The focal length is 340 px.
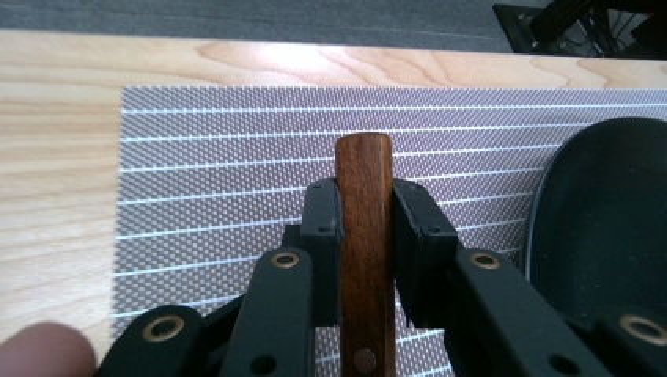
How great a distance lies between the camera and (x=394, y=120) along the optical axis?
166 millimetres

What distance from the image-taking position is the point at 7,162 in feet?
0.386

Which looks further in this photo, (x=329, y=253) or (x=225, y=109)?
(x=225, y=109)

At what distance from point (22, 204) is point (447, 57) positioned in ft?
0.670

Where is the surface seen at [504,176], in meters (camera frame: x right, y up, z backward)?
(0.085, 0.006, -0.170)

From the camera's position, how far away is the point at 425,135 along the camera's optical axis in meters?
0.168

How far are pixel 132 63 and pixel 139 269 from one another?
88 mm

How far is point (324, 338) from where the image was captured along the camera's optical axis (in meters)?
0.112

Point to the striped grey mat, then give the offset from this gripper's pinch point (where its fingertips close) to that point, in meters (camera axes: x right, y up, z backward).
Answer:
(219,172), offset (-0.055, 0.014, -0.021)

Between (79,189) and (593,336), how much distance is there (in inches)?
5.91

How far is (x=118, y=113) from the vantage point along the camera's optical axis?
13.4cm

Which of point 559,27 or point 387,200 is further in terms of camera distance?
point 559,27

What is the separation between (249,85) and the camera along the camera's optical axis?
0.154 m

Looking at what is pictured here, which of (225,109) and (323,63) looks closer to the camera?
(225,109)

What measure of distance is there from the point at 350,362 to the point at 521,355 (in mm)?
48

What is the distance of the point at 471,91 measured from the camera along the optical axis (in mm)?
188

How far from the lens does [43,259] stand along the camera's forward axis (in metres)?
0.109

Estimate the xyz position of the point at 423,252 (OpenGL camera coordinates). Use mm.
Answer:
(20, -14, -75)
